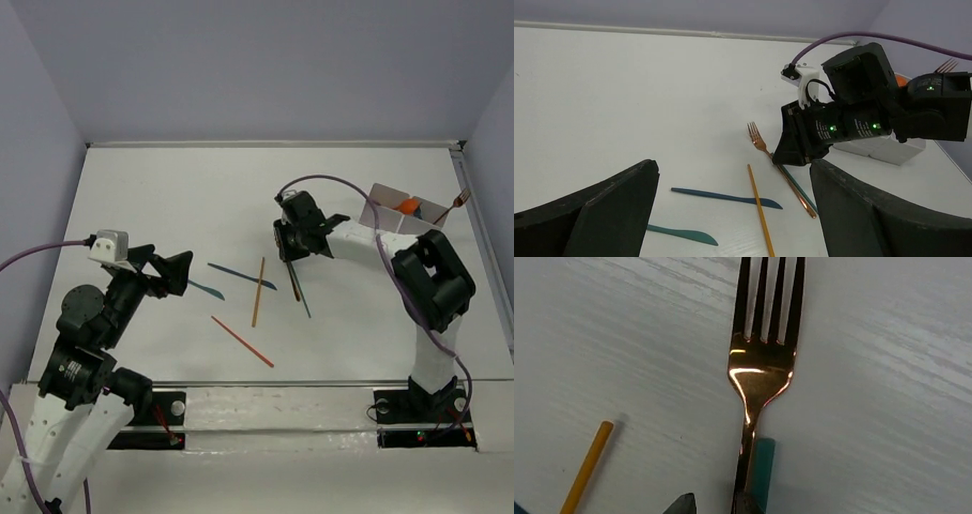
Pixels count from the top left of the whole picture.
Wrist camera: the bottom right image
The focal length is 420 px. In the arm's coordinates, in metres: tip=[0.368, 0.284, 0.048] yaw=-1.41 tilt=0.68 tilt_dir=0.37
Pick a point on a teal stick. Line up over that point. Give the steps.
Teal stick: at (763, 467)
Going straight down, the gripper lands at: (724, 486)
Error right in the picture: about 0.016 m
Error up in the picture: about 0.009 m
Picture right, in the arm's axes = (cos(yaw), sin(yaw)) = (cos(-1.41), sin(-1.41)) = (0.160, -0.987)
Picture up, in the arm's axes = (-sin(yaw), cos(yaw)) = (0.987, 0.160)
Move = error right * picture right + error up * picture up = 0.016 * (0.160, -0.987) + 0.009 * (0.987, 0.160) = (0.011, -0.014) m
New position = tip + move = (0.368, 0.284) + (0.011, -0.014) = (0.379, 0.270) m
Length of the move = sqrt(0.011^2 + (-0.014)^2) = 0.018 m
Already lined up (within 0.02 m)? 0.018 < 0.02, so yes
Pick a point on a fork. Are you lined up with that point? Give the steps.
Fork: at (763, 369)
Going straight down, the gripper lands at: (724, 486)
Error right in the picture: about 0.015 m
Error up in the picture: about 0.045 m
Picture right, in the arm's axes = (cos(yaw), sin(yaw)) = (cos(-1.41), sin(-1.41)) = (0.160, -0.987)
Picture up, in the arm's axes = (-sin(yaw), cos(yaw)) = (0.987, 0.160)
Move = error right * picture right + error up * picture up = 0.015 * (0.160, -0.987) + 0.045 * (0.987, 0.160) = (0.047, -0.008) m
New position = tip + move = (0.368, 0.284) + (0.047, -0.008) = (0.415, 0.276) m
Length of the move = sqrt(0.047^2 + (-0.008)^2) = 0.048 m
Lined up (within 0.02 m)? 0.048 >= 0.02, so no
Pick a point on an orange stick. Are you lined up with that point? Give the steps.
Orange stick: at (576, 499)
Going straight down, the gripper lands at: (724, 486)
Error right in the picture: about -0.062 m
Error up in the picture: about -0.007 m
Picture right, in the arm's axes = (cos(yaw), sin(yaw)) = (cos(-1.41), sin(-1.41)) = (0.160, -0.987)
Picture up, in the arm's axes = (-sin(yaw), cos(yaw)) = (0.987, 0.160)
Move = error right * picture right + error up * picture up = -0.062 * (0.160, -0.987) + (-0.007) * (0.987, 0.160) = (-0.017, 0.060) m
New position = tip + move = (0.368, 0.284) + (-0.017, 0.060) = (0.351, 0.344) m
Length of the move = sqrt((-0.017)^2 + 0.060^2) = 0.062 m
Lined up (within 0.02 m)? 0.062 >= 0.02, so no
